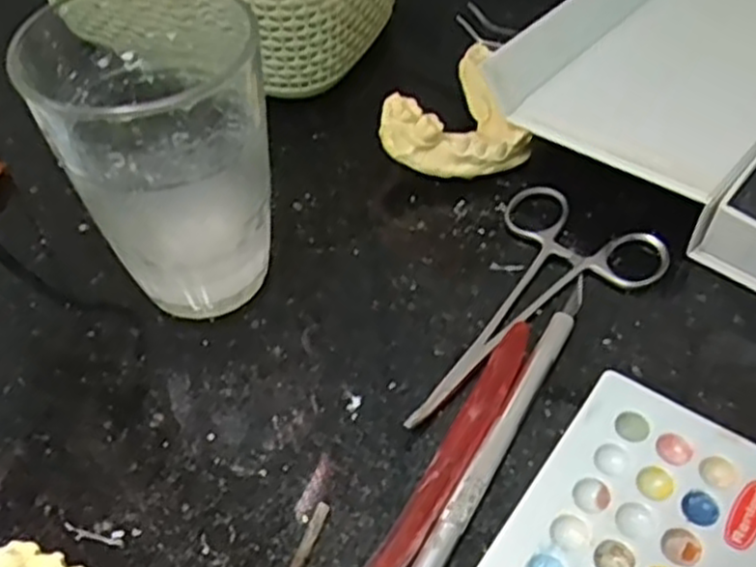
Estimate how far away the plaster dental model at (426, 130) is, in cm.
31.1
